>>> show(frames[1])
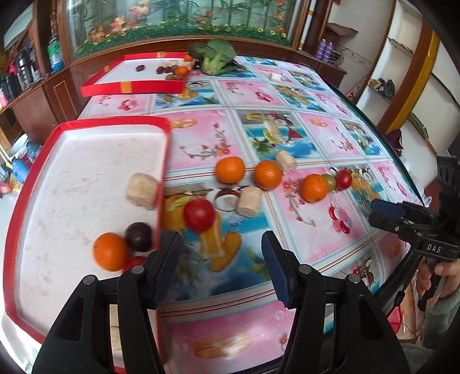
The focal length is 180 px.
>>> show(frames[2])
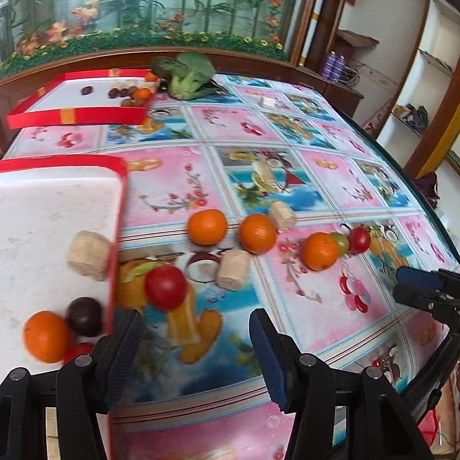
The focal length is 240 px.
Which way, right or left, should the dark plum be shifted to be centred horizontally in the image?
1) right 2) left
1
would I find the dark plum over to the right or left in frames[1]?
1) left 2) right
1
